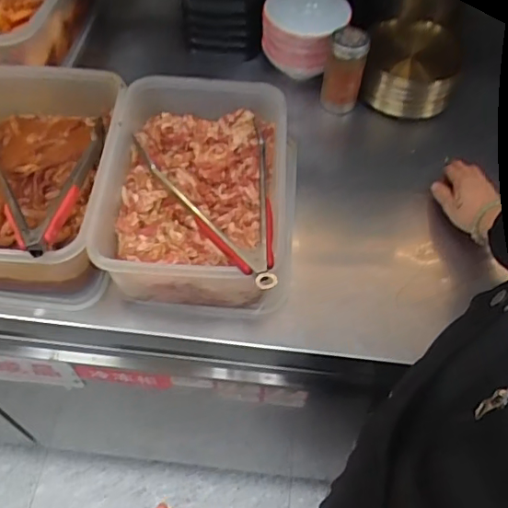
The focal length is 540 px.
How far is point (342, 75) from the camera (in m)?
0.782
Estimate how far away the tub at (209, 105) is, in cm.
67.3
